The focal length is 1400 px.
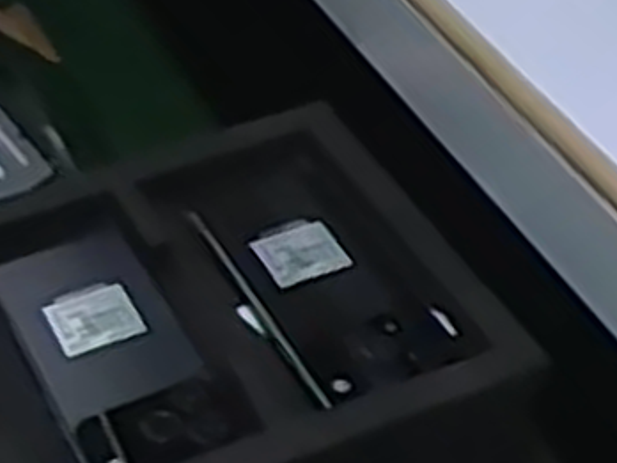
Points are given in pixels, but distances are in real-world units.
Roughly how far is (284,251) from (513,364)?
13.1 cm

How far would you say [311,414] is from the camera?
2.036 feet

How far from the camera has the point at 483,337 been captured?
2.136 ft

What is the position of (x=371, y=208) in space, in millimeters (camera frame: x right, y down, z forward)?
(32, -12, 716)

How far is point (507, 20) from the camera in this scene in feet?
3.857

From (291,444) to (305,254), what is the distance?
131mm

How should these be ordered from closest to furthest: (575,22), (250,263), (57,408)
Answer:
(57,408) < (250,263) < (575,22)

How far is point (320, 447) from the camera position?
606 mm

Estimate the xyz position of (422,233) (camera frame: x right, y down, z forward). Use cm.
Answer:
(5.7, 0.1, 70.5)

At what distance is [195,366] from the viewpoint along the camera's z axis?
0.639 m

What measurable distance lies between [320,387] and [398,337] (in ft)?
0.184

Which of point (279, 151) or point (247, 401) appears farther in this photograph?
point (279, 151)

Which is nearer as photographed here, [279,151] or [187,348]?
[187,348]

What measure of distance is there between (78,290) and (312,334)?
0.377ft

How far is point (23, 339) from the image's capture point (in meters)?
0.653

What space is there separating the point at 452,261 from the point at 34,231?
0.208 metres

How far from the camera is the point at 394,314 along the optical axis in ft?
2.228

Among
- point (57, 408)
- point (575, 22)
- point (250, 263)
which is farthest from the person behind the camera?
point (575, 22)

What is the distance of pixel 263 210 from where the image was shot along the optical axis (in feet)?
2.360

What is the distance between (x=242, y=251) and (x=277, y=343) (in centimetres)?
6.0

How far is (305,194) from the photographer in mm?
723

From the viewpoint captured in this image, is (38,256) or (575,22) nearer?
(38,256)

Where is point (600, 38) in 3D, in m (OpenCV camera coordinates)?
(0.235, -0.156, 1.155)
